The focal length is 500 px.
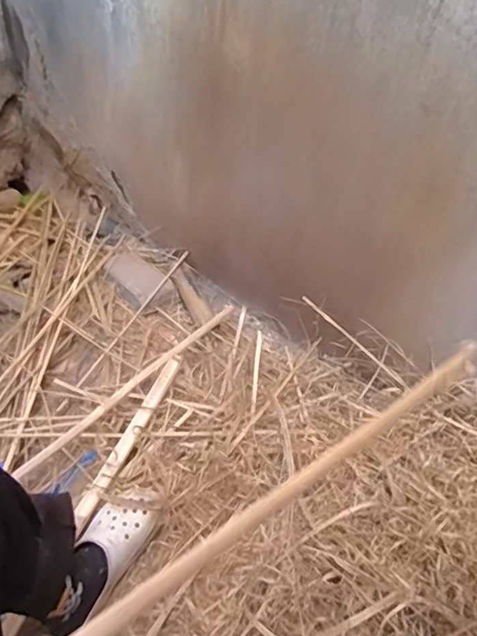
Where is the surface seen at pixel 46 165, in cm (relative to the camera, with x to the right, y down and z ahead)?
(-62.4, -49.1, 167.1)

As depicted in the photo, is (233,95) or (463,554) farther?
(233,95)

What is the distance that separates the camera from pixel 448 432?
934 mm

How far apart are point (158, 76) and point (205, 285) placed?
20.03 inches

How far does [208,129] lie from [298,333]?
1.716 ft

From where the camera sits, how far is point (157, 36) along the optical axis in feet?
3.451

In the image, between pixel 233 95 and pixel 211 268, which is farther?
pixel 211 268

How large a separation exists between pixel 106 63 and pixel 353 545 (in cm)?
116.2

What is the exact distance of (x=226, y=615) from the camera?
2.459ft

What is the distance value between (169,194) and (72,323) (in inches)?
16.34

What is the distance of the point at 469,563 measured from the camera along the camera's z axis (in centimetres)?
73.8

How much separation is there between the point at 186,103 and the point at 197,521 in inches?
33.47

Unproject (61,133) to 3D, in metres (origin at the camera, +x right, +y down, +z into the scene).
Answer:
(-0.516, -0.533, 1.503)

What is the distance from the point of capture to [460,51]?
68.2 cm

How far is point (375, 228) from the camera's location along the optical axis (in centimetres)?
91.8

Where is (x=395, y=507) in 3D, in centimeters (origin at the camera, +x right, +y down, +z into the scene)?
(25.9, 31.3, 80.3)

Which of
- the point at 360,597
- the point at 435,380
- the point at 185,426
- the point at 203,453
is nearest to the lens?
the point at 435,380

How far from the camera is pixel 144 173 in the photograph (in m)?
1.351

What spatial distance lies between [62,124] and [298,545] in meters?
1.302

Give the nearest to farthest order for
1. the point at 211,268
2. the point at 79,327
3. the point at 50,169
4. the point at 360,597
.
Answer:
1. the point at 360,597
2. the point at 79,327
3. the point at 211,268
4. the point at 50,169

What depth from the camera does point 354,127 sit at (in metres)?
0.864

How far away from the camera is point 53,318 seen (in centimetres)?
121.2

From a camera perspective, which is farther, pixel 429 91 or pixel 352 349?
pixel 352 349
